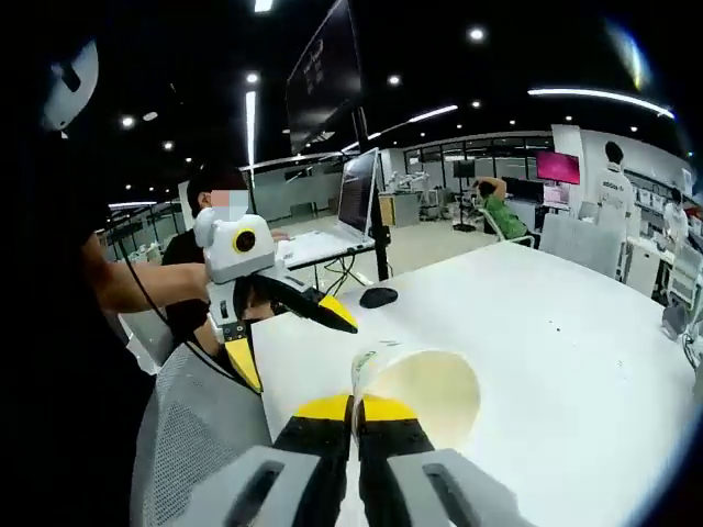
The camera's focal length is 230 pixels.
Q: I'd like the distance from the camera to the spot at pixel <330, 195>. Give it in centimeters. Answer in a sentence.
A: The distance between the lens and the spot at pixel <330, 195> is 565 centimeters.
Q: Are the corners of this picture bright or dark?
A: Mostly dark, especially on the left
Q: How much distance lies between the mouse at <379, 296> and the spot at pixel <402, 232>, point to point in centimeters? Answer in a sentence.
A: The Euclidean distance from the mouse at <379, 296> to the spot at pixel <402, 232> measures 393 centimeters.
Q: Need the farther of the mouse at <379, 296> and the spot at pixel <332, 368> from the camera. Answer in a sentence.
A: Of the mouse at <379, 296> and the spot at pixel <332, 368>, the more distant from the viewpoint is the mouse at <379, 296>.
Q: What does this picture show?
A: A gripper with yellow-tipped jaws holds a paper cup over a white table in an office-like room, with a second gripper close by.
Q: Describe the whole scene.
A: In a large room with a dark ceiling and strip lights, a gripper with black and yellow jaws holds a pale cup at a white table. A second, similar gripper is on the left, near a person in dark clothes and an open laptop. Farther back are more people, desks, chairs and screens, one of them bright pink.
